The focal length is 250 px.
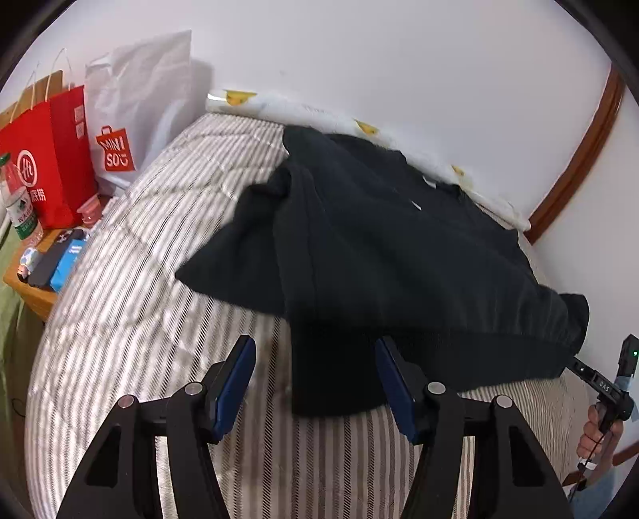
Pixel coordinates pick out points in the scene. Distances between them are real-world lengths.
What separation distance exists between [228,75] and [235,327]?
1.526 feet

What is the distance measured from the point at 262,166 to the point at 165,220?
0.454 feet

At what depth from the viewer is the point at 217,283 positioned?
0.157 meters

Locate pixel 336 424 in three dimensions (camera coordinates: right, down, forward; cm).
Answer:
(1.2, 8.8, 12.7)

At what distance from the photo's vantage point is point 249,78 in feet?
1.108

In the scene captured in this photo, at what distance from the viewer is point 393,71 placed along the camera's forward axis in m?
0.328

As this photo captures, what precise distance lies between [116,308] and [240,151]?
0.798 feet

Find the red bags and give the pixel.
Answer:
(52,159)

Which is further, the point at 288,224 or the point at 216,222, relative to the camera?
the point at 216,222

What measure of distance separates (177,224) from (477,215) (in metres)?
0.483

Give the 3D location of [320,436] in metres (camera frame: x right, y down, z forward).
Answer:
(0.002, 0.092, 0.120)

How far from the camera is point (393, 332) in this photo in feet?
0.517

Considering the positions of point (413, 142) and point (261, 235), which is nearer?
point (261, 235)

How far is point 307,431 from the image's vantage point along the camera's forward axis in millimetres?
120

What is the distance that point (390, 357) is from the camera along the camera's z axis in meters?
0.093

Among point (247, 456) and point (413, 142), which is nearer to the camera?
point (247, 456)

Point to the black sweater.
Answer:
(380, 255)

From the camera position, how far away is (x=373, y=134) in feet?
1.279

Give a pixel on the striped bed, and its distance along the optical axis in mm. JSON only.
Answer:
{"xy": [119, 311], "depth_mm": 122}

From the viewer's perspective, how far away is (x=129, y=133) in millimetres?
264
